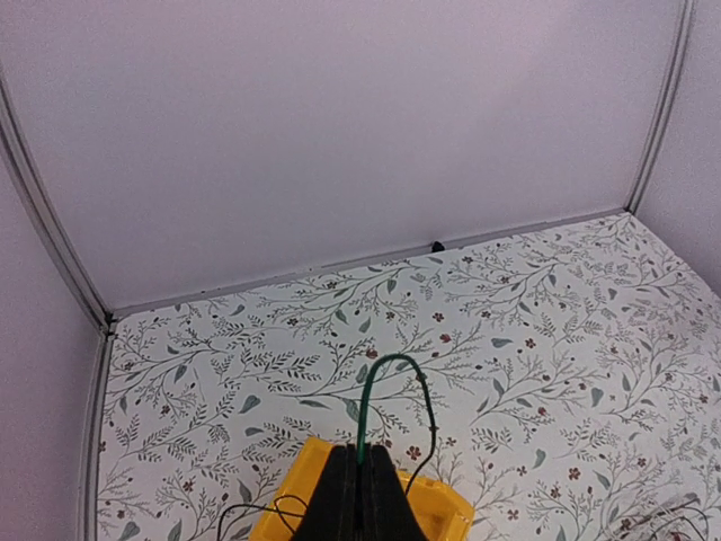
### In the actual world, pixel 438,195 is how far from pixel 153,485? Give it in m. Return JSON.
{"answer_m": 0.601}

### Give an estimate of the distance between pixel 408,233 and pixel 489,143. Give it in m. Return JSON.
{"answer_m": 0.211}

### I want to know how far pixel 408,233 is from the camera. Give it in m. Return JSON.
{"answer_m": 0.669}

